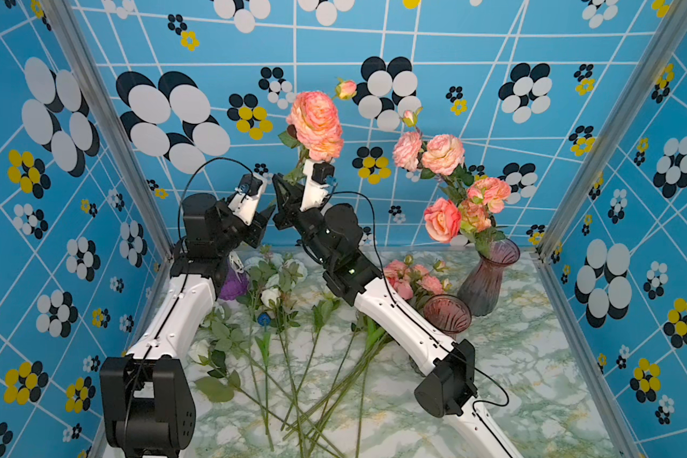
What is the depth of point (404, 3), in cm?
77.7
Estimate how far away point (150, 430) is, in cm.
48.4
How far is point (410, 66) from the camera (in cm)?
86.3
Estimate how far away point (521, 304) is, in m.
1.098
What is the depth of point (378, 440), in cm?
86.4
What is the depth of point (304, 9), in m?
0.786
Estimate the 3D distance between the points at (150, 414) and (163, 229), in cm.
83.3
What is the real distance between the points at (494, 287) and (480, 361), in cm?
18.9
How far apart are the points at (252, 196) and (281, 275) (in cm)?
39.9
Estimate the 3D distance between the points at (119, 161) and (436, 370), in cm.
90.5
